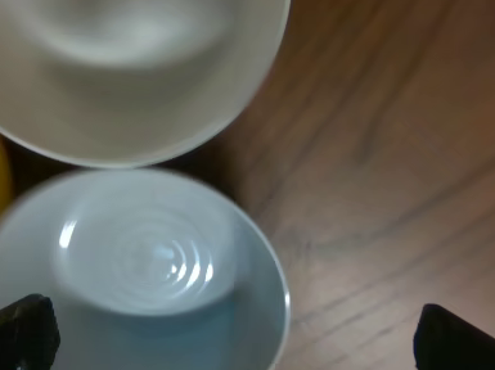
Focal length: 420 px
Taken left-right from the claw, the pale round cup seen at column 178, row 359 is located 0.026 metres left.
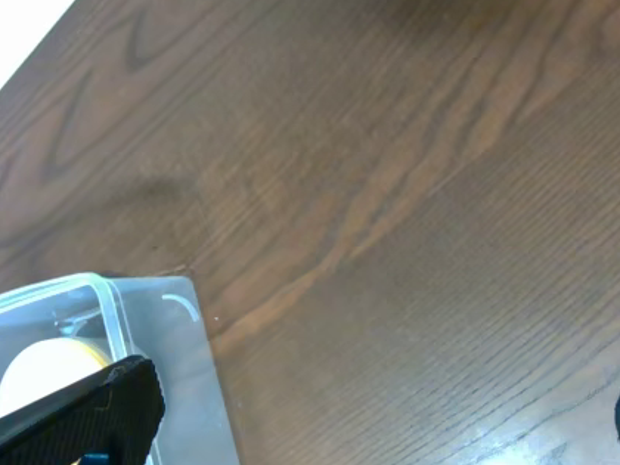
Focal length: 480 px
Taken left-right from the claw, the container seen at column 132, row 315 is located 0.163 metres left.
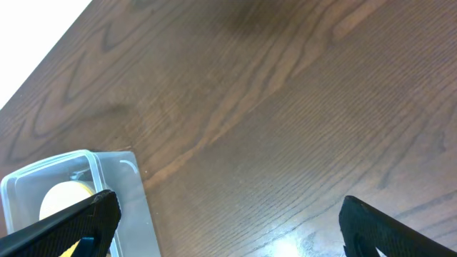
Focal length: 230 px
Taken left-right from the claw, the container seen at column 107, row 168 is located 0.163 metres left.
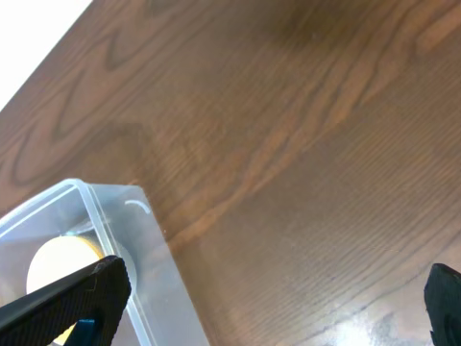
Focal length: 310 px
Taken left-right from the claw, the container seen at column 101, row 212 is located 0.169 metres left.
